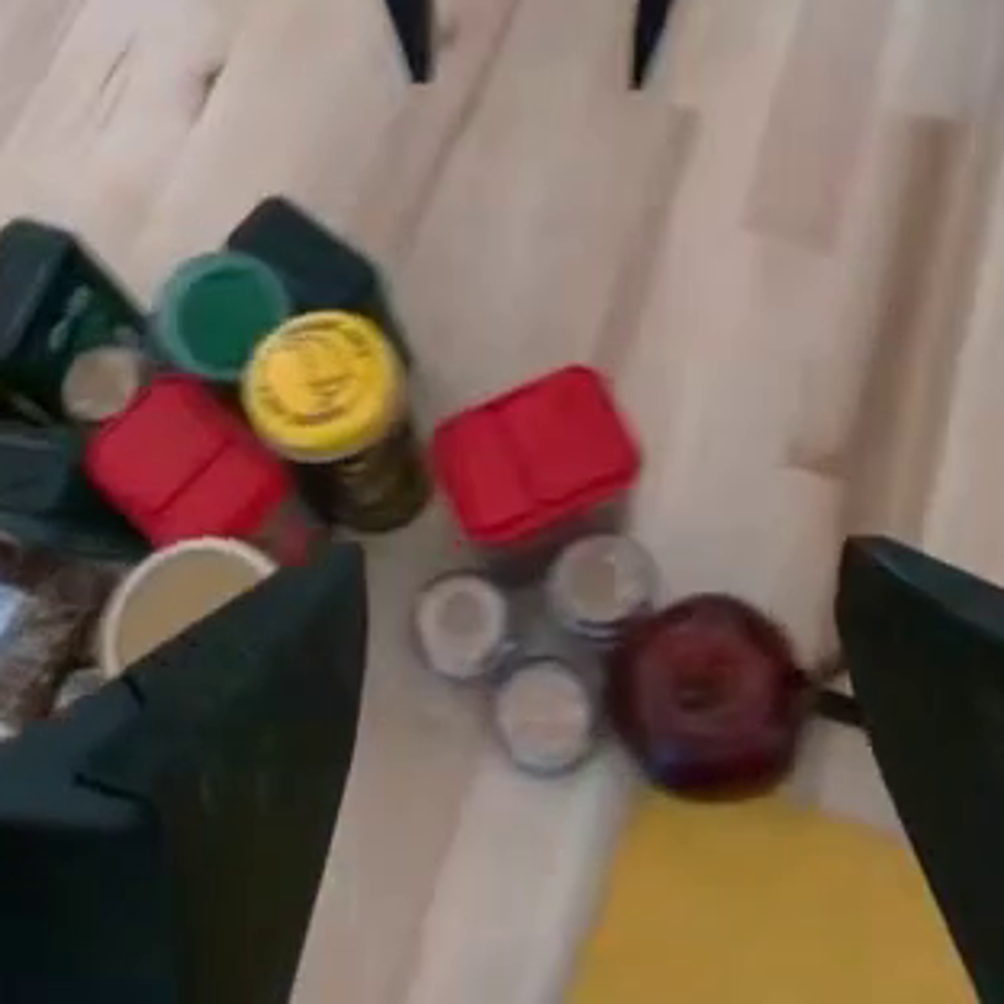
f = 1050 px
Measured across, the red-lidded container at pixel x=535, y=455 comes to 0.06 m.
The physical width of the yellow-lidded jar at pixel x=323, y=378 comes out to 0.04 m.
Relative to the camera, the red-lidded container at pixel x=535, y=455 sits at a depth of 0.35 m.
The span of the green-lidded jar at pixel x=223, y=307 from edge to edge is 0.04 m.
